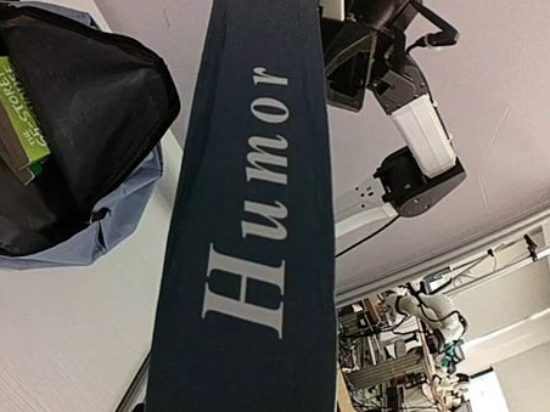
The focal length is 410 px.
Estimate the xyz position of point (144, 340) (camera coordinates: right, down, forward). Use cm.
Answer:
(-17.5, 18.4, 52.2)

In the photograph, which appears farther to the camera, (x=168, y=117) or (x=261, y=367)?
(x=168, y=117)

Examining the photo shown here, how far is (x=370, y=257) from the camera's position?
941 mm

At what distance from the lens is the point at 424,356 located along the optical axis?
2928mm

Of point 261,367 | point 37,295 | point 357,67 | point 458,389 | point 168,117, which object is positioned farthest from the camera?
point 458,389

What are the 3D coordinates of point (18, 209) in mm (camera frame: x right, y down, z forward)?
(-277, 4, 390)

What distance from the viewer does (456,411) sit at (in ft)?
7.846

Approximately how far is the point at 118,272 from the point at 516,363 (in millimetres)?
6080

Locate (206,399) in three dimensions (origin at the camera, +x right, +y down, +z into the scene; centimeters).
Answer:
(-1.2, 3.5, 6.8)

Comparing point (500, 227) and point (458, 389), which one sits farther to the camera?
point (458, 389)

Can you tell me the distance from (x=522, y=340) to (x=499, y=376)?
23.60 inches

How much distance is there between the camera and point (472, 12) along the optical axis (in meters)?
0.703

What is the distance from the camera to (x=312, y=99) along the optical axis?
0.105m

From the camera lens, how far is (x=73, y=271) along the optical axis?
45.8 cm

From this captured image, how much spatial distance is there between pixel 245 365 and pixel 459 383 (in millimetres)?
3127

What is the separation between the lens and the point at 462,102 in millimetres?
778

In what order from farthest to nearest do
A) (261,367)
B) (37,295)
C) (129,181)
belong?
(129,181) > (37,295) > (261,367)

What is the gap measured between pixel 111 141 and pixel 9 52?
16.5cm

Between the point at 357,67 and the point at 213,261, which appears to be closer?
the point at 213,261

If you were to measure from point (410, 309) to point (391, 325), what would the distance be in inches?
17.21

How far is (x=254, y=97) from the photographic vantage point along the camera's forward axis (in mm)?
103

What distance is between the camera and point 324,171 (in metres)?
0.095

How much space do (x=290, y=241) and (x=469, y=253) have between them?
0.921m
